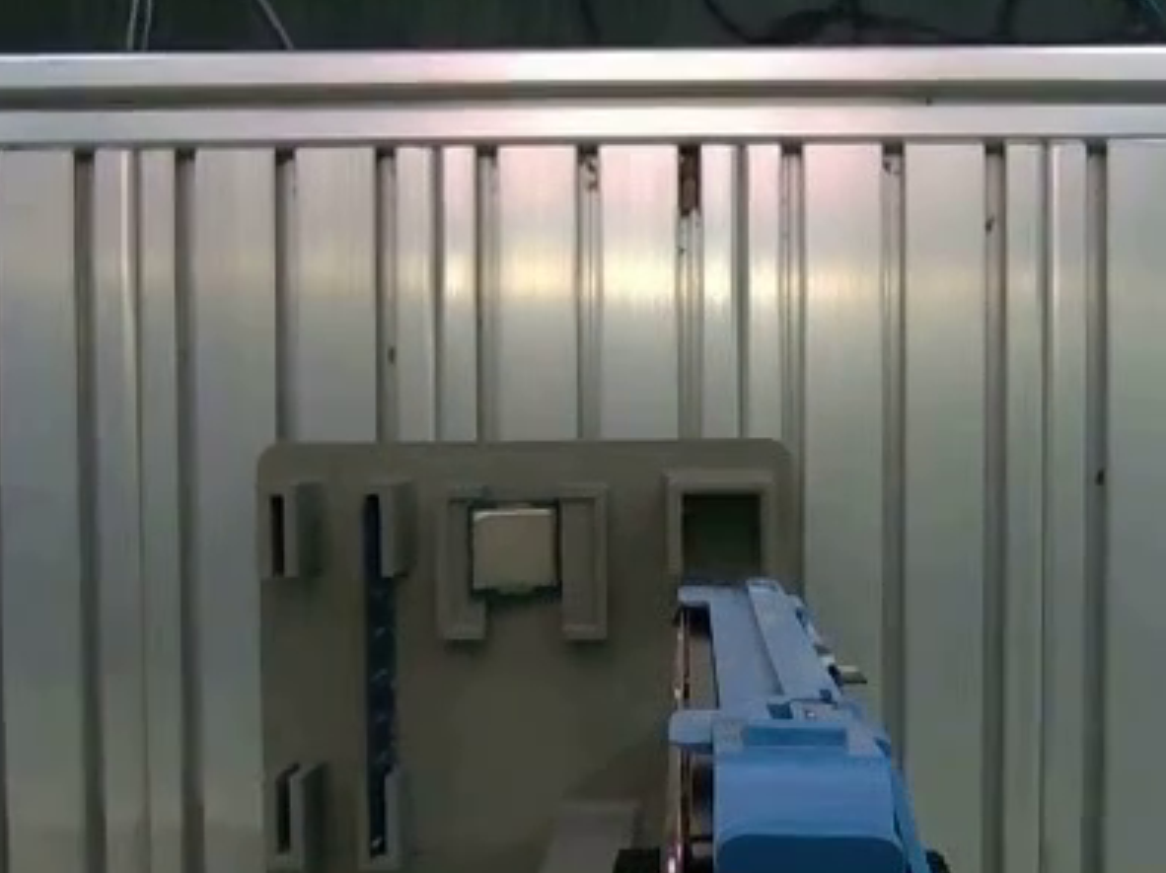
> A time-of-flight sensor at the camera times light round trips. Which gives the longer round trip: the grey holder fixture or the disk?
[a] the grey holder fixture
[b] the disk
a
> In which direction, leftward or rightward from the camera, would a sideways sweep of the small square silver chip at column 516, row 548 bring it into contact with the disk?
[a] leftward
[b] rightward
b
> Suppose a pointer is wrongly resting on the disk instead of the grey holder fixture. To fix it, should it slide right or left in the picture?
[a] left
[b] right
a
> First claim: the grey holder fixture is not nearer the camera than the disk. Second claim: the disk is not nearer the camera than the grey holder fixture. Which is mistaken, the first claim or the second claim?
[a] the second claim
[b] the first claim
a
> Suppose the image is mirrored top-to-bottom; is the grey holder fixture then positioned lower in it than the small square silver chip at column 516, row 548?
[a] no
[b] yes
a
